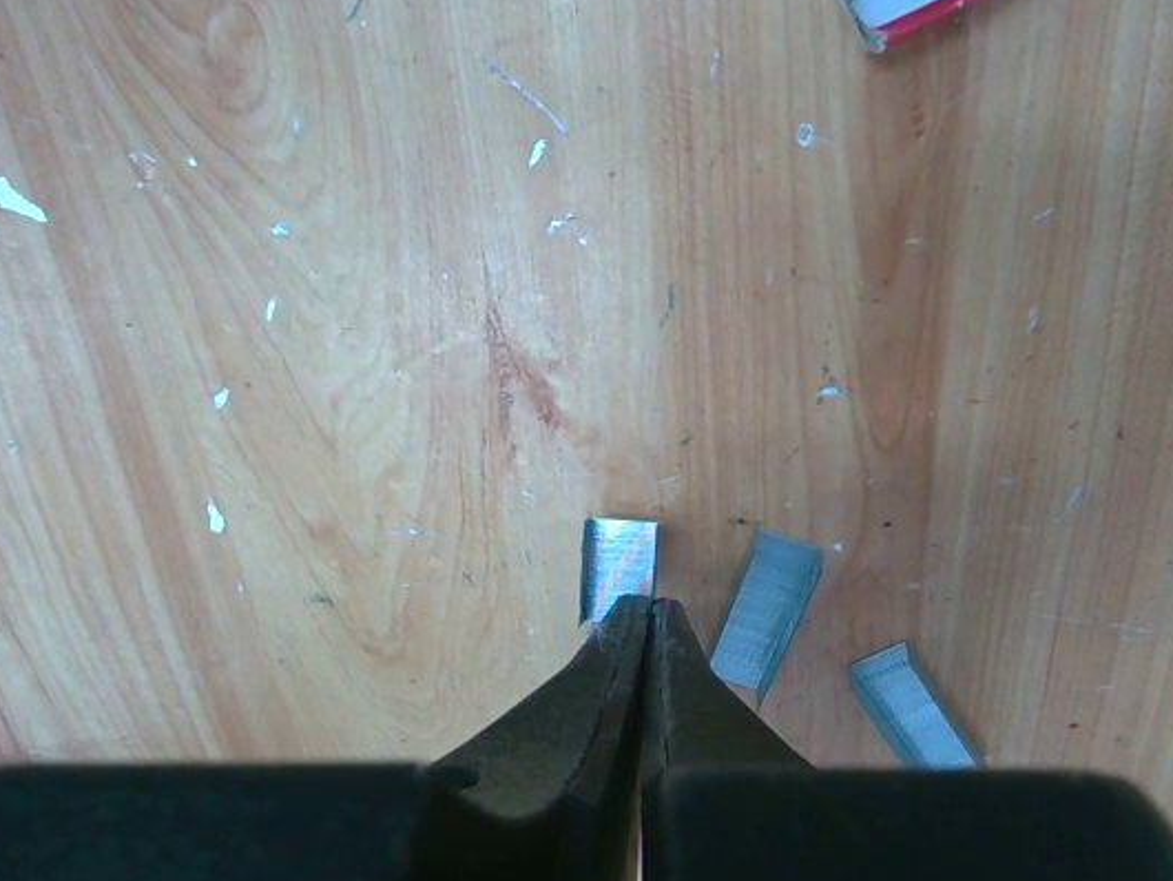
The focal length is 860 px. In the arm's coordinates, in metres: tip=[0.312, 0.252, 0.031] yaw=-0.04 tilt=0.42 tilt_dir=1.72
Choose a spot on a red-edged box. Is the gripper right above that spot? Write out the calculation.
Red-edged box: at (893, 12)
Where the gripper would land: (656, 583)
Gap right in the picture ≈ 0.032 m
Gap up in the picture ≈ 0.091 m
Picture right, in the arm's axes = (cos(yaw), sin(yaw)) = (cos(-0.04), sin(-0.04)) = (0.999, -0.040)
Picture up, in the arm's axes = (-sin(yaw), cos(yaw)) = (0.040, 0.999)
Move = gap right · picture right + gap up · picture up = 0.032 · (0.999, -0.040) + 0.091 · (0.040, 0.999) = (0.036, 0.090) m
Target = tip + move = (0.312, 0.252) + (0.036, 0.090) = (0.348, 0.342) m
Distance to move = √(0.036² + 0.090²) = 0.097 m
Lined up (within 0.02 m)? 0.097 ≥ 0.02, so no
